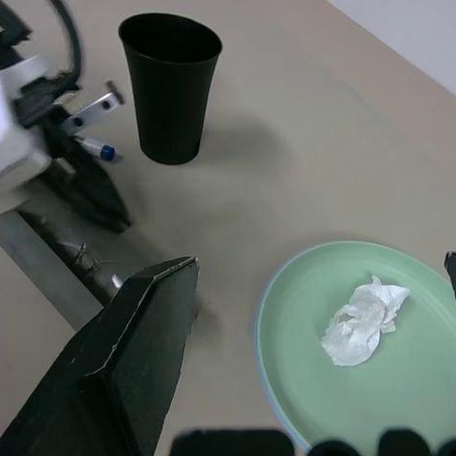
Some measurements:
Q1. Determine the physical width of the crumpled tissue at x=365, y=321. Answer in millimetres. Return JSON.
A1. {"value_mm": 35}

Q2. How far away from the viewer does the crumpled tissue at x=365, y=321 sit? Answer in millimetres. Return JSON.
A2. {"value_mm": 289}

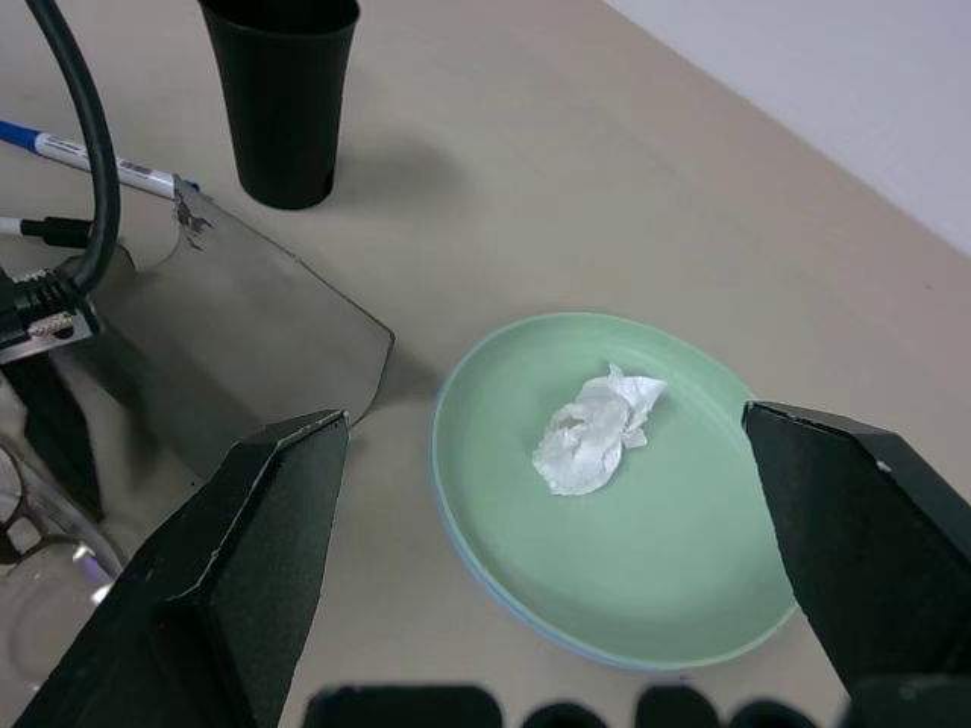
Q3. How far away from the viewer does the grey case at x=258, y=348 sit? Answer in millimetres. Return JSON.
A3. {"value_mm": 305}

